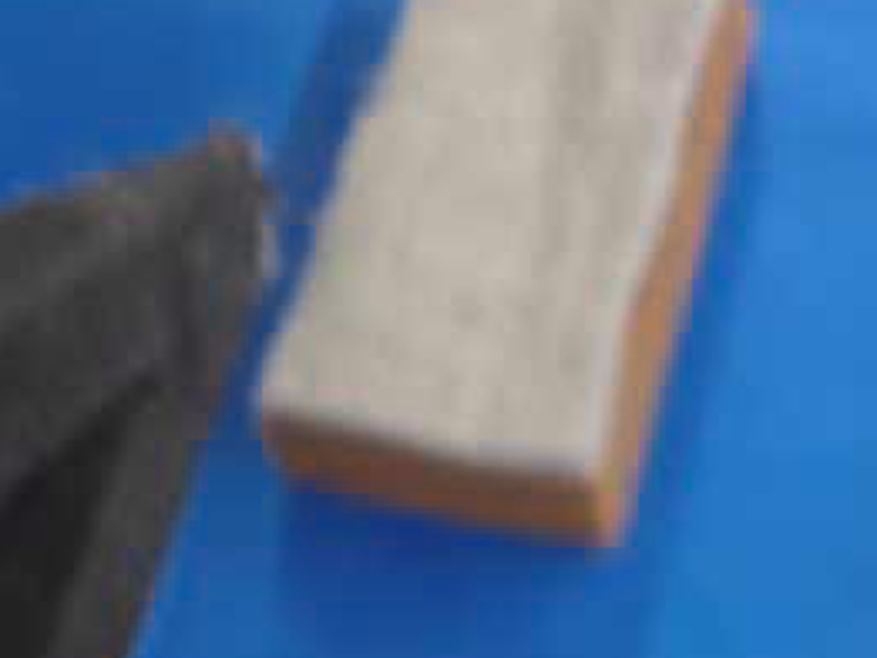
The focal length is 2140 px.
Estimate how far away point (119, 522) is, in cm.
13.9
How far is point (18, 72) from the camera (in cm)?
37.9
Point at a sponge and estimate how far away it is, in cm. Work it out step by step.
Pixel: (522, 206)
Endpoints: (339, 158), (698, 259)
Span in the image = sqrt((698 - 339)**2 + (259 - 158)**2) = 373 px
Actual span ~ 5.9 cm
Distance = focal length * actual span / span in the image = 2140 * 5.9 / 373 = 33.8 cm
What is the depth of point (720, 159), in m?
0.355
